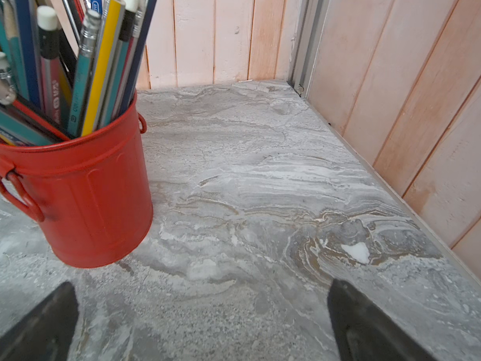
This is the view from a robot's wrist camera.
Please report the left/right offset of the red pencil bucket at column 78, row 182 from the gripper. Use mm. Return JSON. Positive means left.
Answer:
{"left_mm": 79}
How far ahead of your fingertips is the red pencil bucket, counting only the way the gripper faces? Use mm. Return JSON.
Answer:
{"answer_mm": 72}
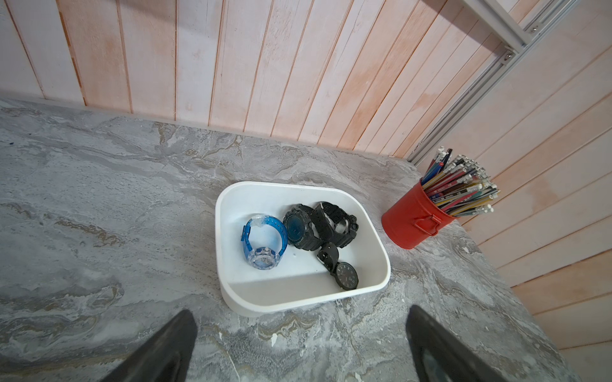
Please report the left/right offset of the blue watch from the gripper. Use mm. Return JSON. Use signs: + is left.
Answer:
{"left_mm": 49}
How far ahead of your fingertips is the white storage box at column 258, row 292, counting only the way the gripper faces? Use mm. Return JSON.
Answer:
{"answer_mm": 130}
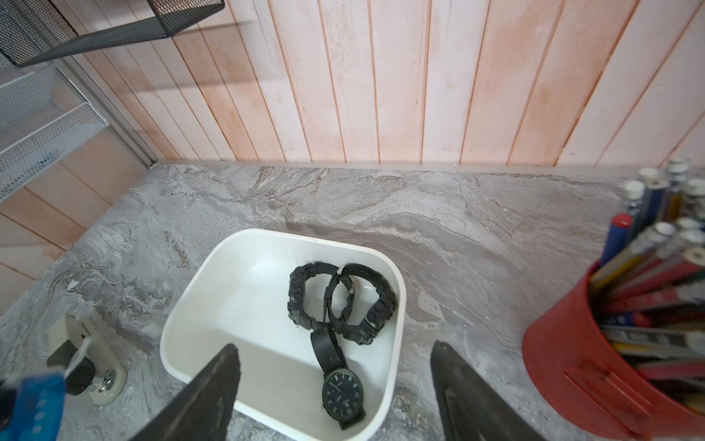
Please report the left/right offset of the red pencil tin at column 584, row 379 from the gripper. Use mm. Return JSON. Use signs: + is left.
Answer:
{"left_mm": -167}
How far ahead of your fingertips is the white storage box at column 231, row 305, counting only the way the gripper faces? Use mm. Return JSON.
Answer:
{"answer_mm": 180}
